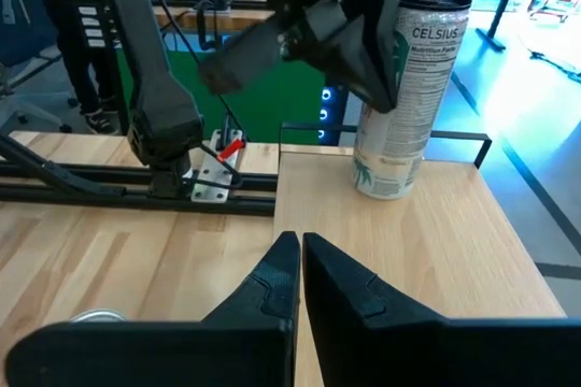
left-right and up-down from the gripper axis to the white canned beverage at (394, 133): 8.1 centimeters right; 0.2 centimeters up.
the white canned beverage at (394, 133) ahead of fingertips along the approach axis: 17.0 centimeters.
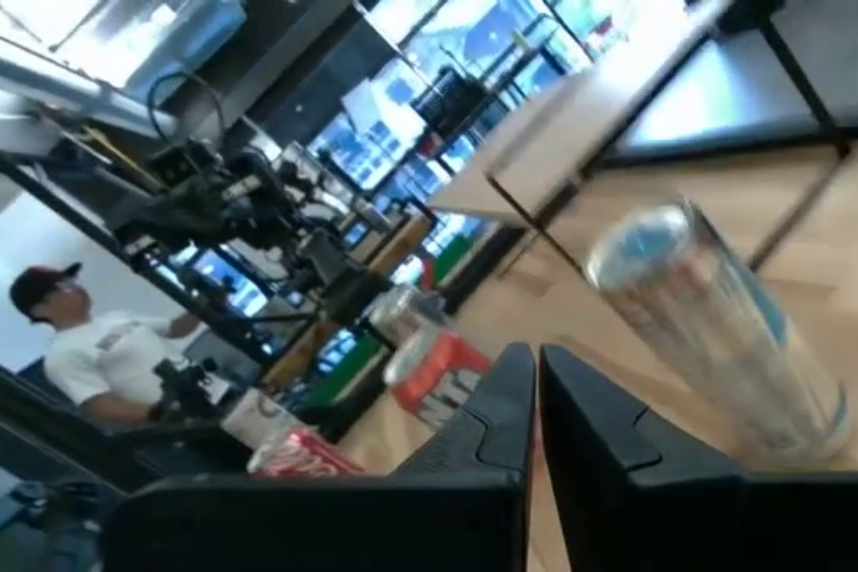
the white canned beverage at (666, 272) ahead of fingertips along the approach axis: 8.2 centimeters.
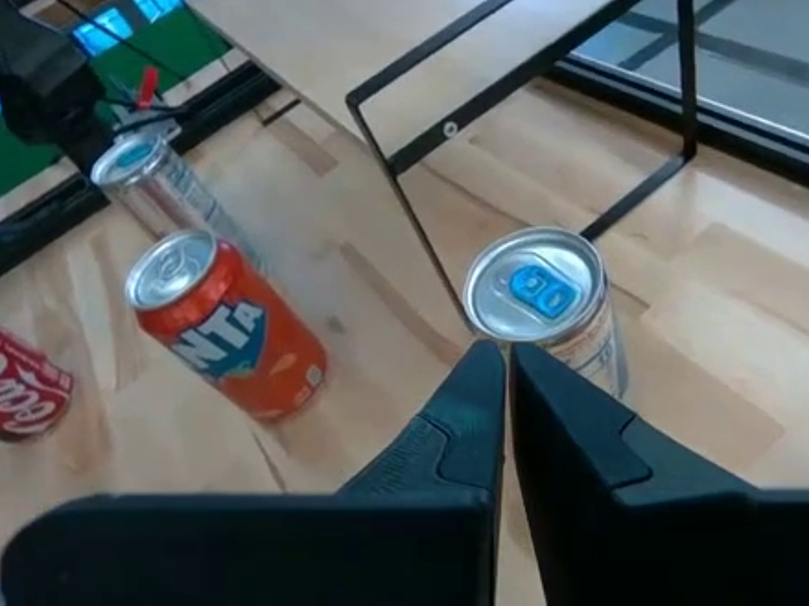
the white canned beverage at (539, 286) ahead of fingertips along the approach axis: 10.2 centimeters.
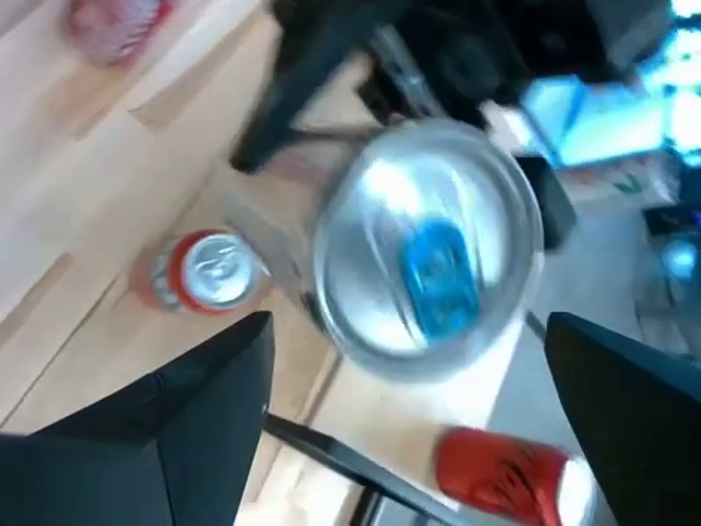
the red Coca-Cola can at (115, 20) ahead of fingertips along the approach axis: 28.8 centimeters.
